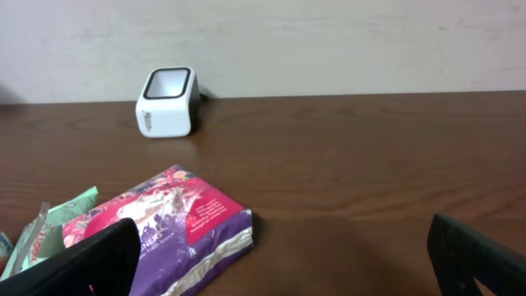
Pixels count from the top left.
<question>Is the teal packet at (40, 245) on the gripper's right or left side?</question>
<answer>left</answer>
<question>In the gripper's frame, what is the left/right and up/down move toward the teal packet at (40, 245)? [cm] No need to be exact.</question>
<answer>left by 21; down by 12</answer>
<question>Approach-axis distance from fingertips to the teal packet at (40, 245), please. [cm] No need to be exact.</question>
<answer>11</answer>
